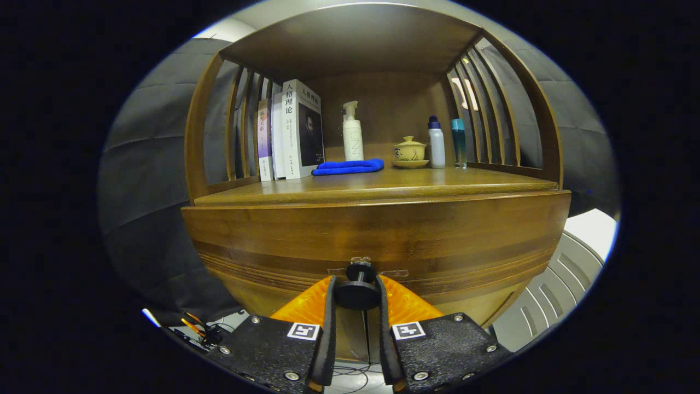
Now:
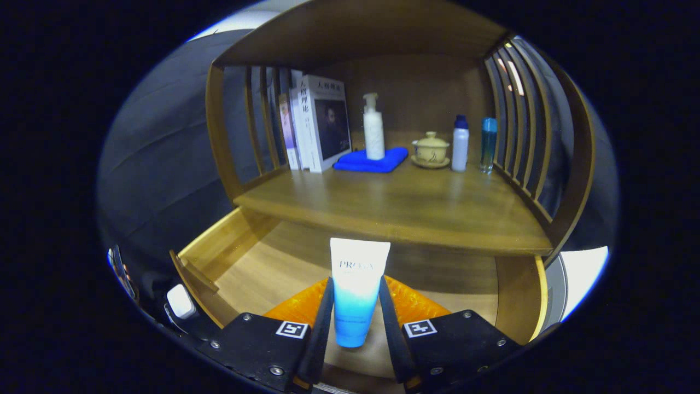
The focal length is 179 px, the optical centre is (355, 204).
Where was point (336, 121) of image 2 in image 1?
[313, 131]
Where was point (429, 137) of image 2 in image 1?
[407, 140]
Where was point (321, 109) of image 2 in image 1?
[303, 114]
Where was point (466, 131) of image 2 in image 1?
[439, 130]
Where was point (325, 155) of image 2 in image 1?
[303, 162]
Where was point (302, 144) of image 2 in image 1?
[279, 149]
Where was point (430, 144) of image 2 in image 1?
[411, 143]
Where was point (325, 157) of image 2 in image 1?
[303, 164]
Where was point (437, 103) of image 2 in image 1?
[407, 115]
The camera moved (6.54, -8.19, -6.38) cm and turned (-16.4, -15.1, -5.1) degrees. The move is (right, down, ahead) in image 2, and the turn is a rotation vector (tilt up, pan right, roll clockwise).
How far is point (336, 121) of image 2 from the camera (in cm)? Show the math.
In image 1: (313, 131)
Lens distortion: too large to triangulate
Depth by eye: about 39.6 cm
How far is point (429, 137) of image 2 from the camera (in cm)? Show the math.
In image 1: (407, 140)
Lens distortion: too large to triangulate
Depth by eye: about 32.9 cm
